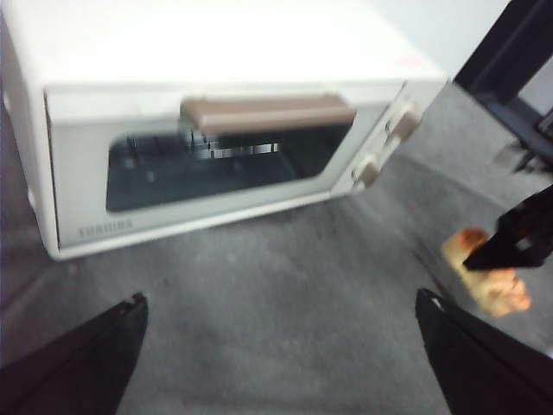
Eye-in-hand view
- If the handle at (268,114) were pushed sideways until it fit snugly against the bread at (498,290), which way would it travel in the photo, right or left?
= right
- Is the bread at (498,290) the wrong answer to 'which is more to the right in this image, the bread at (498,290) or the handle at (268,114)?'
= no
- Treated as a south-up map, would the bread at (498,290) lie to the north of the handle at (268,114)?
= yes
- Would a depth camera at this viewpoint give the bread at (498,290) a lesser depth reading than the handle at (268,114)?
= no
